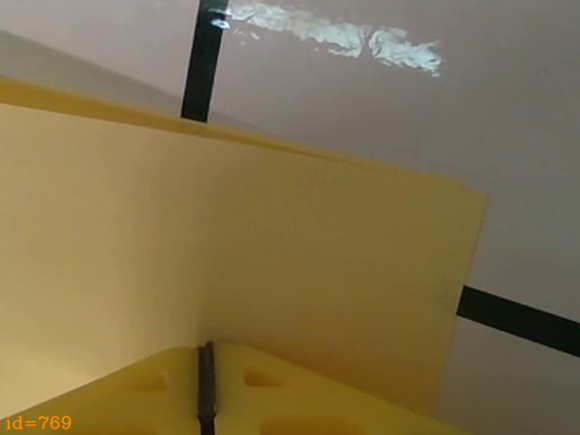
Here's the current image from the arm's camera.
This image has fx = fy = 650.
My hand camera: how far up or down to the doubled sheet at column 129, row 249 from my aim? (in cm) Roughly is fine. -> 2 cm up
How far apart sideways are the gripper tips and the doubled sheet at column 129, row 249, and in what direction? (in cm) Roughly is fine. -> 1 cm to the left
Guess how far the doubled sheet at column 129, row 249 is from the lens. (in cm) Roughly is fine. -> 9 cm
